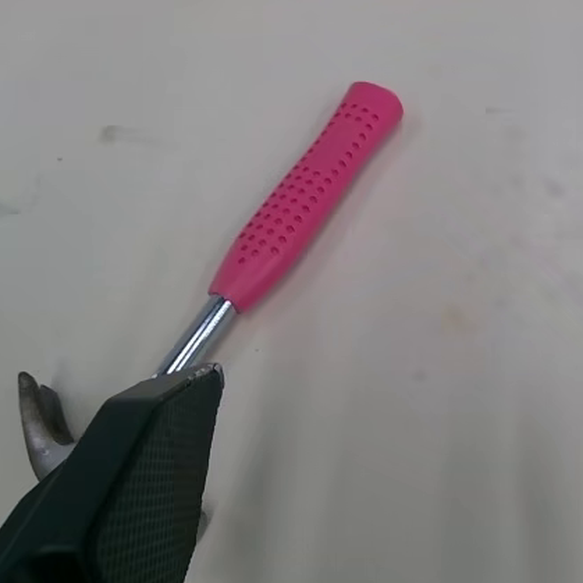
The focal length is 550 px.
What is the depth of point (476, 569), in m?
0.14
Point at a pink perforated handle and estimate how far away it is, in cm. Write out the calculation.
Position in the image: (291, 214)
Edges: (284, 179), (329, 214)
Apparent size = sqrt((329 - 284)^2 + (214 - 179)^2) = 57 px
True size: about 2.0 cm
Depth = focal length * true size / apparent size = 550 * 2.0 / 57 = 19.3 cm
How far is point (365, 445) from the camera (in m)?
0.15
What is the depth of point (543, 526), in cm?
14.0
